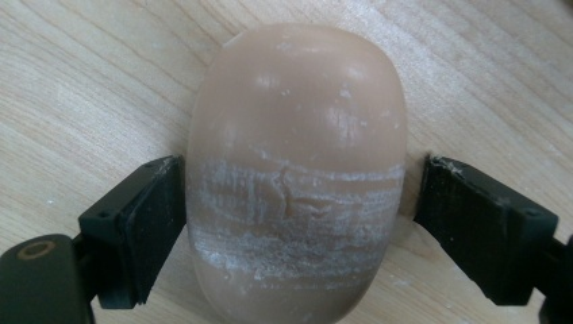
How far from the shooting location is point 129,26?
0.082 meters

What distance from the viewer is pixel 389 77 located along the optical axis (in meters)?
0.072

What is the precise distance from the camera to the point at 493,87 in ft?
0.292

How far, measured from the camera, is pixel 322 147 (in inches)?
2.54

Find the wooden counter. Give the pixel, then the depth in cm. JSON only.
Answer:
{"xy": [81, 61], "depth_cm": 8.5}

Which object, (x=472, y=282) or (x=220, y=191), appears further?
(x=472, y=282)

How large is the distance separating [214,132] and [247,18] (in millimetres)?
37

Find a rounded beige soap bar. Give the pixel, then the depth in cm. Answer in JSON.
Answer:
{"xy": [297, 169], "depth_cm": 6.5}

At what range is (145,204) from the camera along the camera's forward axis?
0.211 ft

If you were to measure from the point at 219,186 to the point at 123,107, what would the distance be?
0.046 meters

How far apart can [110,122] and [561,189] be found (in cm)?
15.1

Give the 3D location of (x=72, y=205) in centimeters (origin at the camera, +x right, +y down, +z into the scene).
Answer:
(-7.3, 1.5, 10.0)

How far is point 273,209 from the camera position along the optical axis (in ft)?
0.220

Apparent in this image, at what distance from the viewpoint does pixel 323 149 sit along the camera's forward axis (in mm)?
65

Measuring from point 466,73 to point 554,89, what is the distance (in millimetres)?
29

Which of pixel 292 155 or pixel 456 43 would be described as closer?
pixel 292 155

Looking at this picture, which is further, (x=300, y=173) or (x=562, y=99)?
(x=562, y=99)

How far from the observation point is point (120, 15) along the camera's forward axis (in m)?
0.081

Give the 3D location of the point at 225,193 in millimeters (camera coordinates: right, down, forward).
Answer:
(-14, 7, 67)
